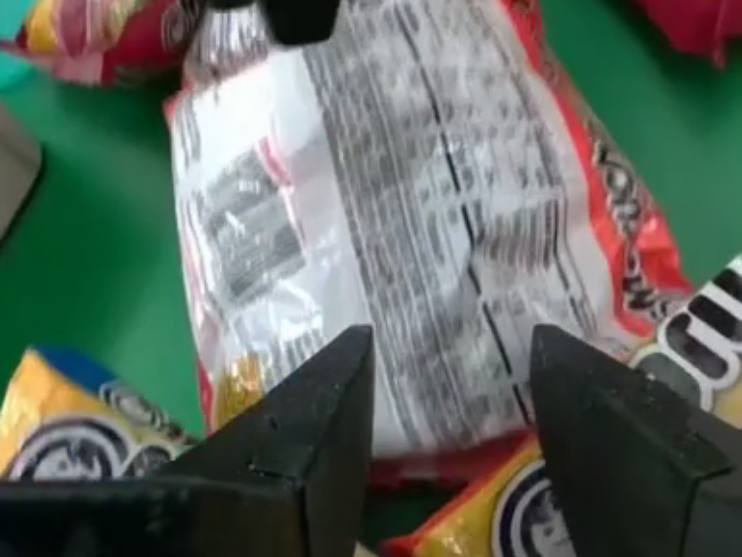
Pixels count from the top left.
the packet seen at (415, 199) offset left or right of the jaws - 7 millimetres left
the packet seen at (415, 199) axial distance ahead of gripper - 19 millimetres
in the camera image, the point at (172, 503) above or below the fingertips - below
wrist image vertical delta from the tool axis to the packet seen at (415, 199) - 22 millimetres up
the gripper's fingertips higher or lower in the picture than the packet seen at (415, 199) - lower
